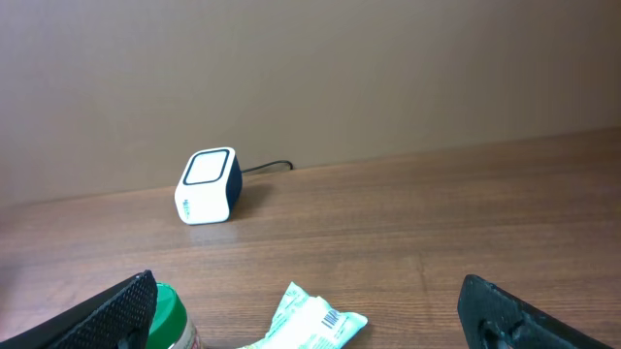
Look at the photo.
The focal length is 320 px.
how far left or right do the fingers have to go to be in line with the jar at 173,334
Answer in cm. Left 10.0 cm
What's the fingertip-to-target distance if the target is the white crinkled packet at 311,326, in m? About 0.196 m
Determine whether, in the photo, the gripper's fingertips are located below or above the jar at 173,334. Above
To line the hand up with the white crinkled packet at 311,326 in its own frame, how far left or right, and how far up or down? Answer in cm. Right 0.3 cm and down 15.8 cm
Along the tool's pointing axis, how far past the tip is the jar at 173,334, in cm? About 8.8 cm
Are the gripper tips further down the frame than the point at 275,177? Yes
